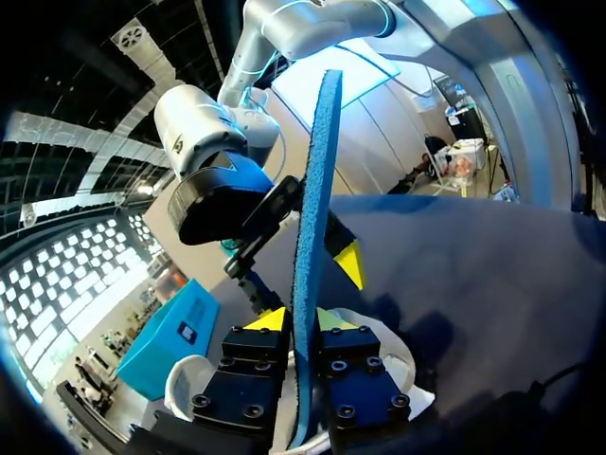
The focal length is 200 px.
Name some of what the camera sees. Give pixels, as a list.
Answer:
- insole (309, 283)

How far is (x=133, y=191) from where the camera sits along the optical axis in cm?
535.8

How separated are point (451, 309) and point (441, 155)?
2347 millimetres

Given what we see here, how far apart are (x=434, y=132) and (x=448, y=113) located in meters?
0.485

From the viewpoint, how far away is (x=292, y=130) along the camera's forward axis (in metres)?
1.888

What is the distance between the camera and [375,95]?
1938 mm

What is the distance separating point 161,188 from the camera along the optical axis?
610.1 centimetres

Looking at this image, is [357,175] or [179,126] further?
[357,175]

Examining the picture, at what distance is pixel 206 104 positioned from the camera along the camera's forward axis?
0.662 ft

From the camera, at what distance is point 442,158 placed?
175.0 centimetres

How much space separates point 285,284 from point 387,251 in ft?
0.857

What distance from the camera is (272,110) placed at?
179.4 centimetres

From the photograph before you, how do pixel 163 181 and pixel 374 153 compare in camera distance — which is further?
pixel 163 181

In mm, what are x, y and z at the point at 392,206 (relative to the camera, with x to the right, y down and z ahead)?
(219, -63, 445)

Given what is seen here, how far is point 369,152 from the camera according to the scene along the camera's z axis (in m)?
2.127

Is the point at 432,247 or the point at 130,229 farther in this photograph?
the point at 130,229

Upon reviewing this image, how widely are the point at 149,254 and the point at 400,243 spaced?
7274 millimetres

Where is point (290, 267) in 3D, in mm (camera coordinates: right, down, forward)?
(-31, 98, 547)
